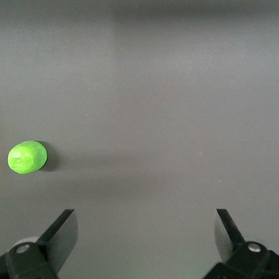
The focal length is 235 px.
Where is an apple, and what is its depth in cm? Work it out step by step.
Location: (27, 158)
Edge pixels: (22, 142), (32, 172)
Size in pixels = √((32 - 22)² + (172 - 142)²) = 32 px
Real size ≈ 7.6 cm
Depth = focal length × real size / size in pixels = 235 × 7.6 / 32 = 55.8 cm
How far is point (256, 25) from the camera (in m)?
0.517
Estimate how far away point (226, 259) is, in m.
0.122
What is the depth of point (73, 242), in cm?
14.6
